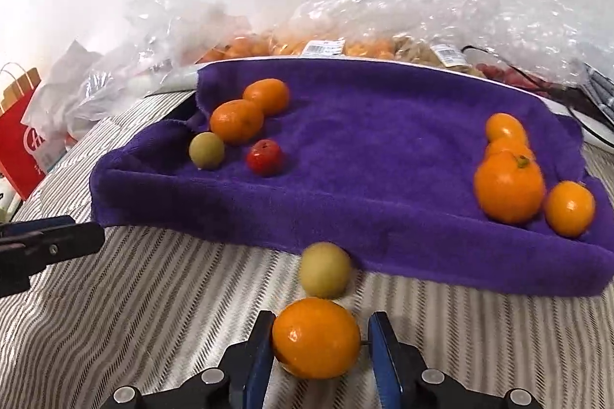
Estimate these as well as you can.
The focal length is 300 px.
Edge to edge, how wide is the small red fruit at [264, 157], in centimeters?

Approx. 2.4 cm.

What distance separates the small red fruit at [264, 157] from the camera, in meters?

Approx. 0.183 m.

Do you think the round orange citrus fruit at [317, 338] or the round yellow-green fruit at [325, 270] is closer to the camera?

The round orange citrus fruit.

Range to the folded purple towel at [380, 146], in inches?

Approx. 8.2 in.

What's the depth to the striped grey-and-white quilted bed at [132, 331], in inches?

Approx. 5.2 in.

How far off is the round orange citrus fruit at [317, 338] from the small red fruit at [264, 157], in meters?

Approx. 0.126 m.

